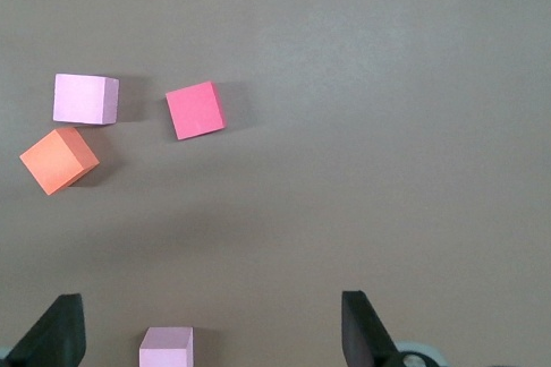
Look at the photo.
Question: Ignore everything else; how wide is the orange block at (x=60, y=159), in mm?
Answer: 76 millimeters

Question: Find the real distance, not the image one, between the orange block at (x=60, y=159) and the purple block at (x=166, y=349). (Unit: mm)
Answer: 279 millimeters

